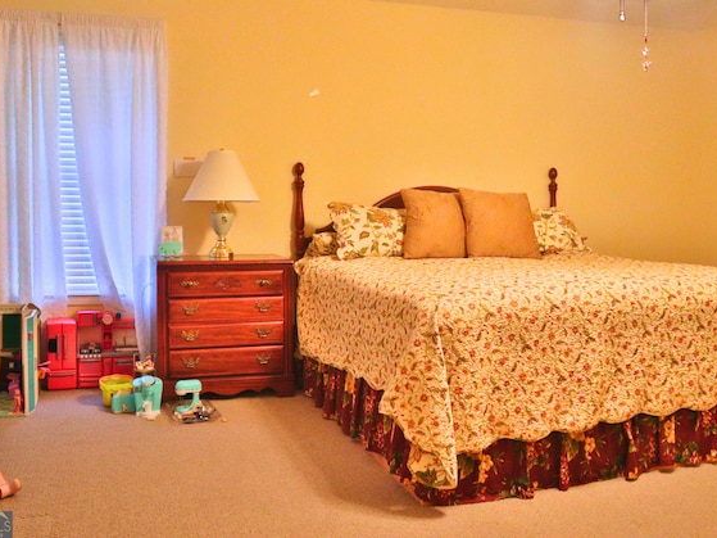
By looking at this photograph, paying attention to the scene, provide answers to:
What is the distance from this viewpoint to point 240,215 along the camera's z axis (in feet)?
14.4

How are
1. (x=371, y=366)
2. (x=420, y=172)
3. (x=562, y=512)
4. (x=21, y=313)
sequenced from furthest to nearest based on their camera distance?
(x=420, y=172)
(x=21, y=313)
(x=371, y=366)
(x=562, y=512)

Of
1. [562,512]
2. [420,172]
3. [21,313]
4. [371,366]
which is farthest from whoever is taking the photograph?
[420,172]

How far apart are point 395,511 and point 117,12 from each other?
10.0 ft

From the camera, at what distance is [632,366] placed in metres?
2.84

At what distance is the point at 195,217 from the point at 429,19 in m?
1.89

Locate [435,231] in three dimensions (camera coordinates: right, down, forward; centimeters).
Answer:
(42, -20, 411)

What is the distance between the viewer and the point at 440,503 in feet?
8.43

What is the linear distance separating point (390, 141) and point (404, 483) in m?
2.48

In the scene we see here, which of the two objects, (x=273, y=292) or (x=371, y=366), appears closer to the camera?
(x=371, y=366)

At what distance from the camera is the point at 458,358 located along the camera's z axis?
8.32ft

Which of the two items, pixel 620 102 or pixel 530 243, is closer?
pixel 530 243

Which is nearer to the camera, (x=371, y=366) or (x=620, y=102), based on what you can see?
(x=371, y=366)

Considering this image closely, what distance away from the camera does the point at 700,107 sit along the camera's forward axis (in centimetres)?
541

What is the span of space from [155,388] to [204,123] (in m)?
1.55

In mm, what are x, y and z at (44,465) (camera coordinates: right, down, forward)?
(-1206, 753, 2881)

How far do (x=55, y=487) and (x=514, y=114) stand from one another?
357 centimetres

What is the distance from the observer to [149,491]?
8.69 ft

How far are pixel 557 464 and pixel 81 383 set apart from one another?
261 cm

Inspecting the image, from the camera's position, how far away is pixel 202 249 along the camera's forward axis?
14.3ft

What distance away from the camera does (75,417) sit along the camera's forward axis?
11.7ft

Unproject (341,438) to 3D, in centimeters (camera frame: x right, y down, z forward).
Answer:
(-7, 74, 331)

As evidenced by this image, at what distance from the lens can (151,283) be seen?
4.14 m
